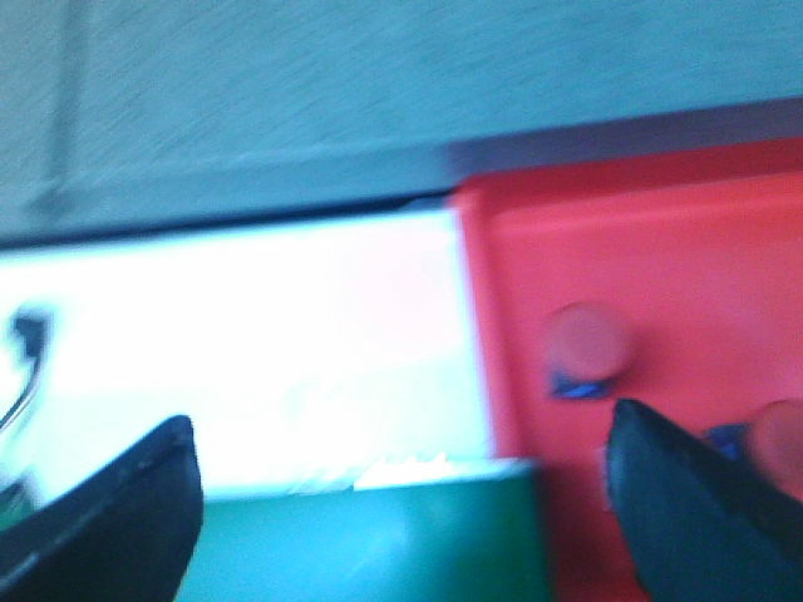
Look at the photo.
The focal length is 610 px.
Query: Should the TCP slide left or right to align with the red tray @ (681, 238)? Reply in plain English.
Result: To reach the red tray @ (681, 238), the hand has to go right.
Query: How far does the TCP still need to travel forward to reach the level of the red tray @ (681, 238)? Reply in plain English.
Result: Only counting the approach direction, the red tray @ (681, 238) is forward of the fingertip plane by 9.9 inches.
